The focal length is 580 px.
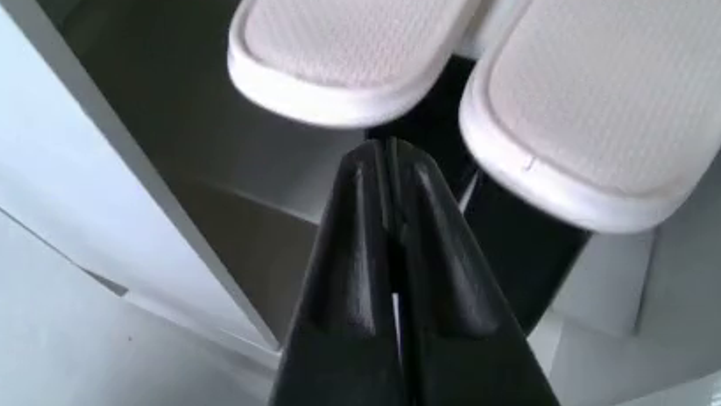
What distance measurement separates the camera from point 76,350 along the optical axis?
2.530 feet

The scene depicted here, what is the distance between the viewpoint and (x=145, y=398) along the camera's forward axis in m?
0.743

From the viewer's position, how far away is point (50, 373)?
762 mm

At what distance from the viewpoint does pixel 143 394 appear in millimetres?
745

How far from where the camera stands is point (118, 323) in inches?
30.30

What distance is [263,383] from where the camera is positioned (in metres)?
0.734

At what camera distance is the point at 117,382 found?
2.467ft

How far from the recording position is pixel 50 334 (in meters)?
0.784

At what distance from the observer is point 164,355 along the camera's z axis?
0.751 metres
